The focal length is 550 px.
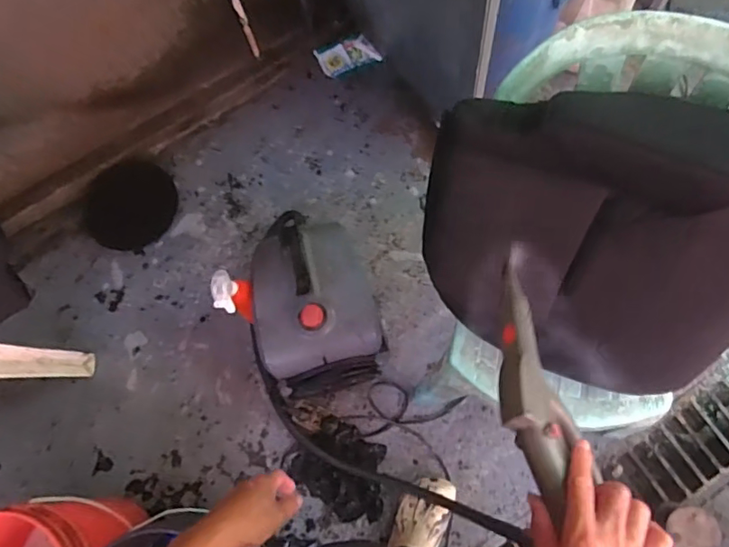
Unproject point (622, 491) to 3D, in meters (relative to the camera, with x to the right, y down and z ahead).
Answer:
(0.235, 0.198, 0.481)

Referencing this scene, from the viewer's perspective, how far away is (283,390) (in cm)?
147.8

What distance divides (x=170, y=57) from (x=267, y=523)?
54.67 inches

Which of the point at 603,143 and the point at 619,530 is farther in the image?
the point at 603,143

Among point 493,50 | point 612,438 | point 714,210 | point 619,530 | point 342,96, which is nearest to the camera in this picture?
point 619,530

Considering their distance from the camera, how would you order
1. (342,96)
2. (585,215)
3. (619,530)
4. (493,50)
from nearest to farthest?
(619,530), (585,215), (493,50), (342,96)

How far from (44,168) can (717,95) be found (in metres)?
1.637

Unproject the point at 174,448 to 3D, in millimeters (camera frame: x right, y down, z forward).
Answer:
(-500, 463, 1495)

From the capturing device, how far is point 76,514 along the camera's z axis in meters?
1.242

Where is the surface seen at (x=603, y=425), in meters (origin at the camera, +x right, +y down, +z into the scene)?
(0.445, 0.283, 0.990)

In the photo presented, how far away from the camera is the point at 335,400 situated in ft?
4.842

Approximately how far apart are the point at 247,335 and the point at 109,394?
0.425m

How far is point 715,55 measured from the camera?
0.648m

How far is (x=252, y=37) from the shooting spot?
1564mm

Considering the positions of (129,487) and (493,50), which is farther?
(129,487)

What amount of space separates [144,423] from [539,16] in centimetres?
144.4

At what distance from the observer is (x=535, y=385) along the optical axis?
538 mm

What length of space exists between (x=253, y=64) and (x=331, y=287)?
2.627 feet

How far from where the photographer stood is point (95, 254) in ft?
5.503

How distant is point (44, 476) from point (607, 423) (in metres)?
1.444

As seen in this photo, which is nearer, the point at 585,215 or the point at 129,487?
the point at 585,215

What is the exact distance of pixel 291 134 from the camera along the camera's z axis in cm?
168.8

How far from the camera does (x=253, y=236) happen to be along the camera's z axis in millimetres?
1605
